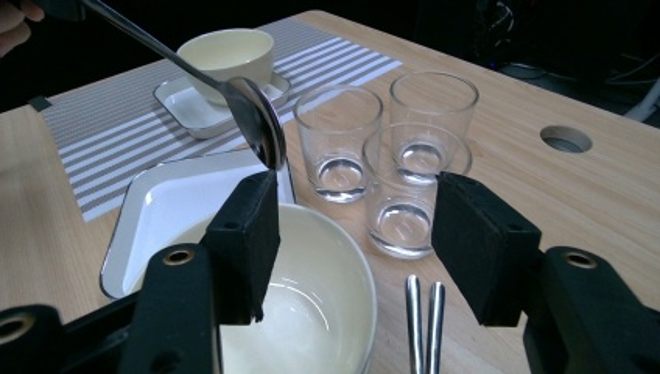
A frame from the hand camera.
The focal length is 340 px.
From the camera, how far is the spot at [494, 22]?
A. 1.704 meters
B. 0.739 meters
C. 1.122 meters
A

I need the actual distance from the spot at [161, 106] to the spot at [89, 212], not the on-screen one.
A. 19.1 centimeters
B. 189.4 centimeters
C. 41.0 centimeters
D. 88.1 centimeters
A

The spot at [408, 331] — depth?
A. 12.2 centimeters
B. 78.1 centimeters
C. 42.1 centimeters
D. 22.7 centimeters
D

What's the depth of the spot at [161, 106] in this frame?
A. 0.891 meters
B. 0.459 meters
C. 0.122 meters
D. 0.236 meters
B

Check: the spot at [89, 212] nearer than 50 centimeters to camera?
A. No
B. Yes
B

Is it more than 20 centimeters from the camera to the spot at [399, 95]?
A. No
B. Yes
B

